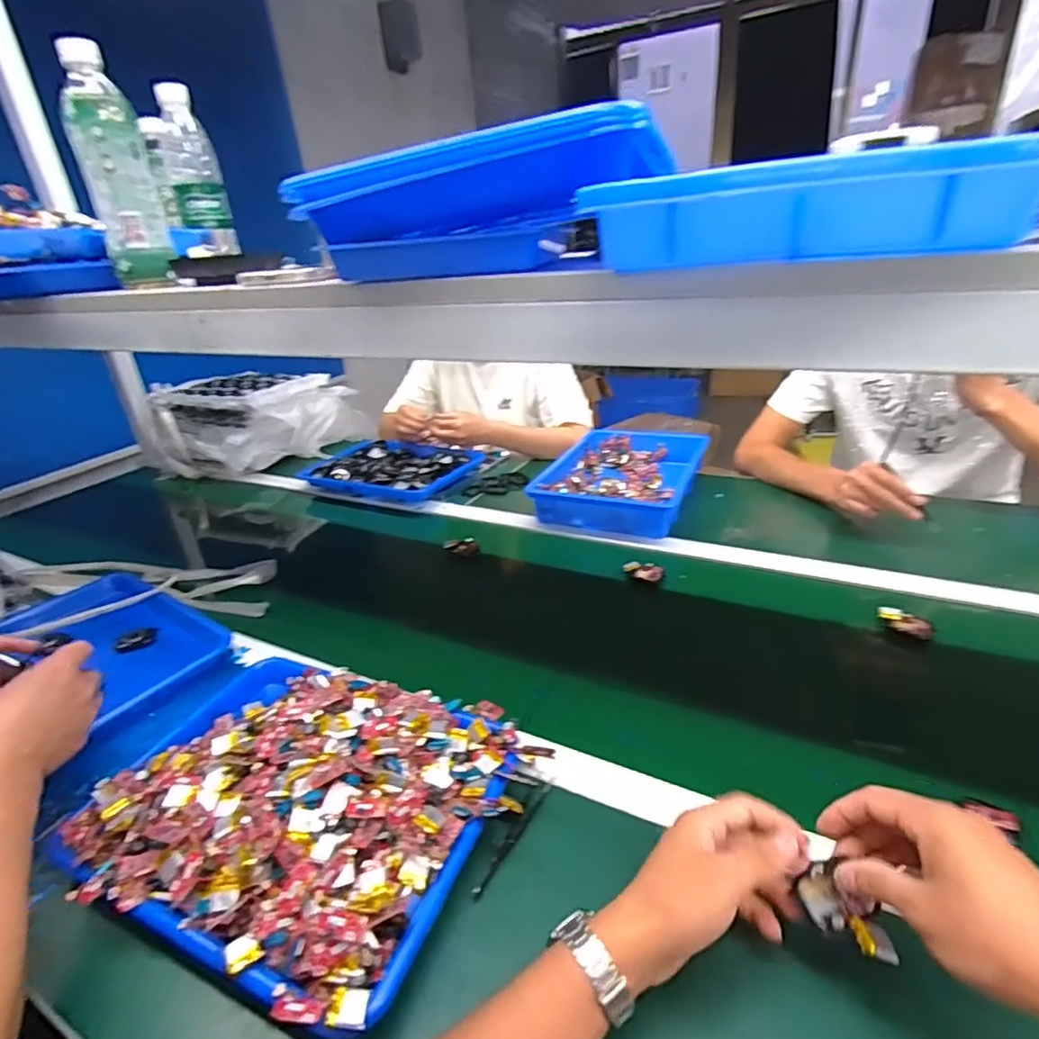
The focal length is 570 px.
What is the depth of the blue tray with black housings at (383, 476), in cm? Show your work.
Opposite edges: (301, 476), (486, 456)
Real span across the view ≈ 39.2 cm
Span in pixels = √((486 - 301)² + (476 - 456)²) = 186 px
Distance from the camera = focal length × real span / span in pixels = 570 × 39.2 / 186 = 120.1 cm
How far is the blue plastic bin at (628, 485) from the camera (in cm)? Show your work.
Opposite edges: (529, 483), (685, 496)
Real span across the view ≈ 29.1 cm
Span in pixels = √((685 - 529)² + (496 - 483)²) = 157 px
Distance from the camera = focal length × real span / span in pixels = 570 × 29.1 / 157 = 105.6 cm
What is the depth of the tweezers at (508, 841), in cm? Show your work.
Opposite edges: (540, 781), (473, 901)
Real span across the view ≈ 11.2 cm
Span in pixels = √((540 - 473)² + (901 - 781)²) = 137 px
Distance from the camera = focal length × real span / span in pixels = 570 × 11.2 / 137 = 46.6 cm
